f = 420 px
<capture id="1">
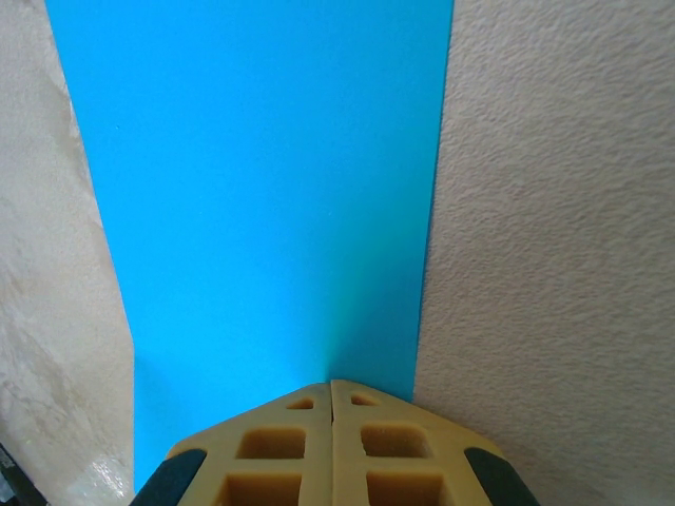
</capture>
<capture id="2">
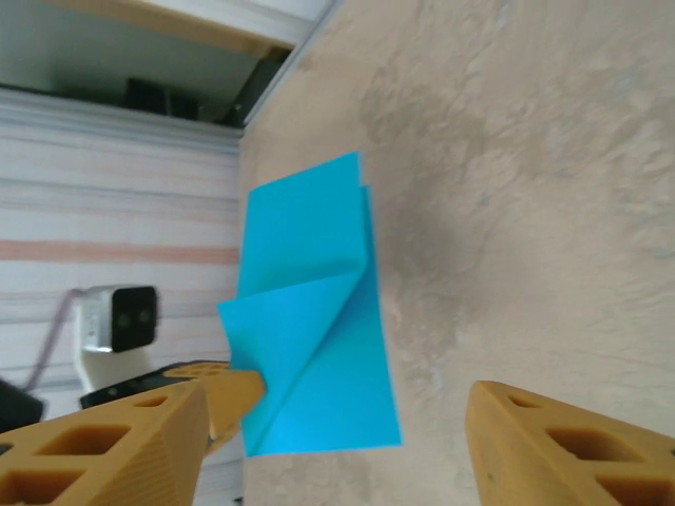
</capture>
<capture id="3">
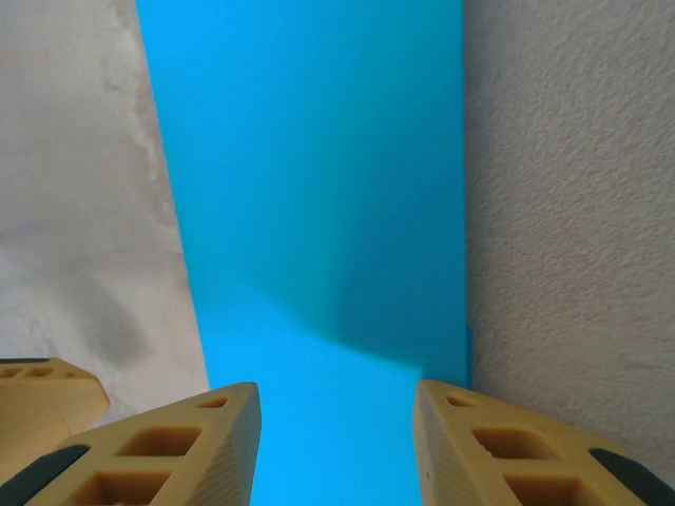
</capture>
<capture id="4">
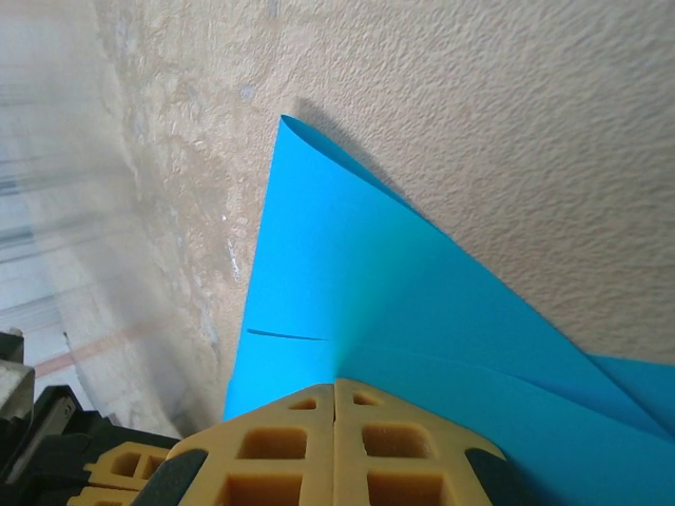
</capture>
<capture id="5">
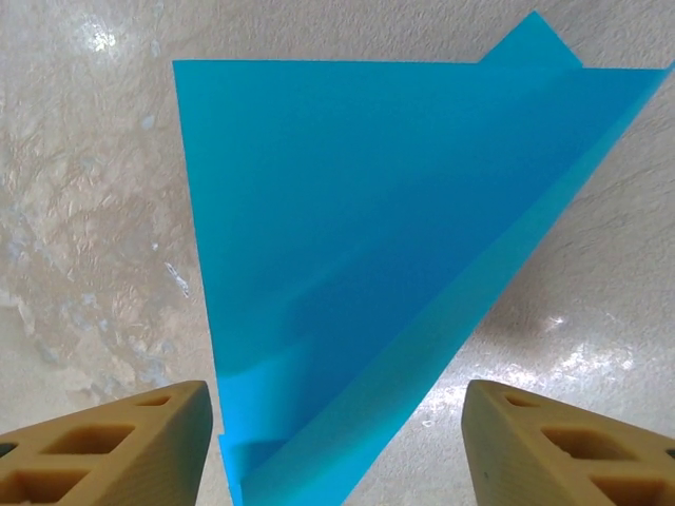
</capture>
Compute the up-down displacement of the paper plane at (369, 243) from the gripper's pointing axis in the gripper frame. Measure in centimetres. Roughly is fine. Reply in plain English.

Around 3 cm up, I think.

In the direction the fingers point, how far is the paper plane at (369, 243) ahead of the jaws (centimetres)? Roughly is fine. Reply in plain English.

2 cm from the fingertips.

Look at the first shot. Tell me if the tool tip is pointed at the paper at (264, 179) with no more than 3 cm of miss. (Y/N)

N

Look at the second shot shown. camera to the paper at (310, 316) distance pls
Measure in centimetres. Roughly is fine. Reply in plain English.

Approximately 24 cm.

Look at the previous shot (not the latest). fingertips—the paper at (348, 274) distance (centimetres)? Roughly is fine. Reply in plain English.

Approximately 3 cm.

